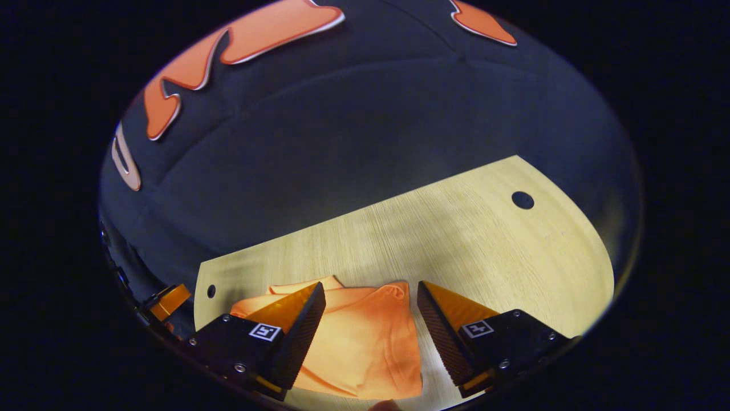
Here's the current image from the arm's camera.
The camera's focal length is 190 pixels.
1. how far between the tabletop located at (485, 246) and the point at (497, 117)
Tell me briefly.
I'd say 27.7 centimetres.
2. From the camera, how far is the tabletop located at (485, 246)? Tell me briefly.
I'd say 23.9 centimetres.
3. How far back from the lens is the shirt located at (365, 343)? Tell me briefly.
Maybe 18.5 centimetres.
